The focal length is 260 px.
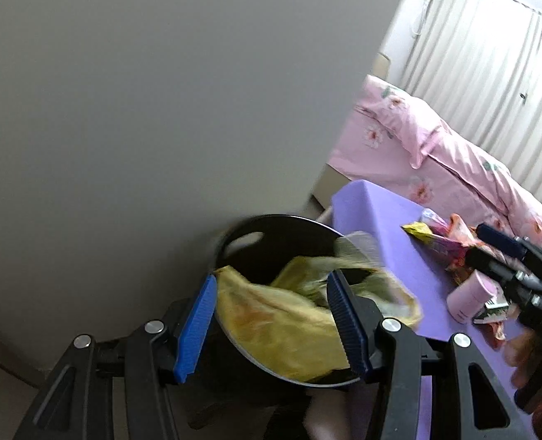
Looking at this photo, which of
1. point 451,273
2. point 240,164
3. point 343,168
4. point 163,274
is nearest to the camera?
point 240,164

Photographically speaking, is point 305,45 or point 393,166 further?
point 393,166

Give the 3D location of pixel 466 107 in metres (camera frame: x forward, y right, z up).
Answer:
(1.832, 2.008, 1.144)

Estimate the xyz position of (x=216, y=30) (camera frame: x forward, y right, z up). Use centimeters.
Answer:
(13.3, -3.7, 12.7)

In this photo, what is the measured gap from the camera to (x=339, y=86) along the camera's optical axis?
21.5cm

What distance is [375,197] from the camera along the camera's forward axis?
0.467m

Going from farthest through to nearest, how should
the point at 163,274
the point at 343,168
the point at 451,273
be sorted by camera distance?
the point at 343,168 > the point at 451,273 > the point at 163,274

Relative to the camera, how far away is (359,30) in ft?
0.568

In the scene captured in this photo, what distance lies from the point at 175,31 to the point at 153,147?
0.297ft

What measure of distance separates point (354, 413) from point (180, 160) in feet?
1.026

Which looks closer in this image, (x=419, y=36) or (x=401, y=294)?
(x=401, y=294)

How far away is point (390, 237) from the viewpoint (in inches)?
14.81

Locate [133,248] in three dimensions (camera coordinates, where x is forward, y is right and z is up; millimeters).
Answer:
(239, -145, -31)

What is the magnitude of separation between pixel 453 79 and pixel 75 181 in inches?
121.04

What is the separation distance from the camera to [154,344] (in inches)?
2.71

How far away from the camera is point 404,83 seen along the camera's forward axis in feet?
7.947

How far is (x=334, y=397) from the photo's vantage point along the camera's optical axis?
248 mm

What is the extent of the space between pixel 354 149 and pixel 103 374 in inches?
44.67

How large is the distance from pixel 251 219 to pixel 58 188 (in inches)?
8.12

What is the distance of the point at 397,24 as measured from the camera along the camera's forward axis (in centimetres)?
193.2

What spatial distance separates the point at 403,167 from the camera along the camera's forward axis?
0.855 meters

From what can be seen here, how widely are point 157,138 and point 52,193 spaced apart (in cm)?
10.2

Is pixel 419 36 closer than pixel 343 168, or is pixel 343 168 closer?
pixel 343 168
